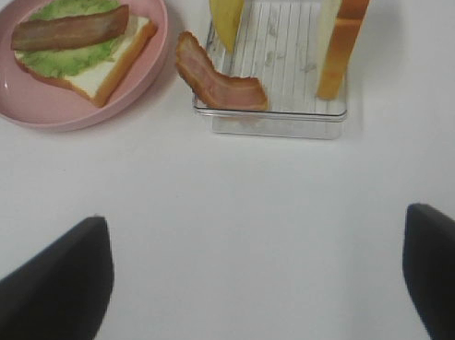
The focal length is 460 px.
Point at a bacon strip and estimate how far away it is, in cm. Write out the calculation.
Location: (70, 32)
Opposite edges: (11, 41), (127, 22)
Apparent size = √((127 − 11)² + (41 − 22)²) = 118 px
Actual size ≈ 12.4 cm
Distance from the camera = focal length × actual size / apparent size = 460 × 12.4 / 118 = 48.3 cm
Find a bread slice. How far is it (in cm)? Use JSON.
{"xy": [343, 7], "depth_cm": 34.4}
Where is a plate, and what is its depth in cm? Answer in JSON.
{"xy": [33, 104], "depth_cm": 47.0}
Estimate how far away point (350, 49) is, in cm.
37.1
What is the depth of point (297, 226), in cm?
38.0
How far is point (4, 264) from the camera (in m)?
0.394
